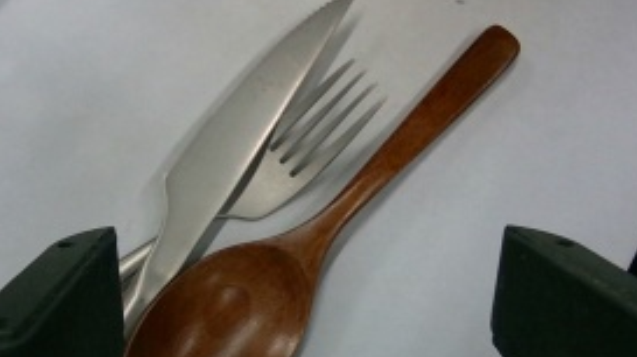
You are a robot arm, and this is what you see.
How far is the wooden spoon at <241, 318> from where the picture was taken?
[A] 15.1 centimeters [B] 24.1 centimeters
[A] 15.1 centimeters
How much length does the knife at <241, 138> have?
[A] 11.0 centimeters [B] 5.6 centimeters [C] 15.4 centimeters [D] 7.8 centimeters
[A] 11.0 centimeters
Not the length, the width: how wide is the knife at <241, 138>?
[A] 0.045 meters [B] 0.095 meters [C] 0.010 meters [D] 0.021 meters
[D] 0.021 meters
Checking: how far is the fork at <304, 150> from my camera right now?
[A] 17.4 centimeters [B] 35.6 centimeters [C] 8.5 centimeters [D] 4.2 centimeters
[A] 17.4 centimeters
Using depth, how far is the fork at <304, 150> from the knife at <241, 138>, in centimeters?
2.2 centimeters
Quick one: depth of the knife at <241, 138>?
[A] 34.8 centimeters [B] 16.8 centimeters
[B] 16.8 centimeters
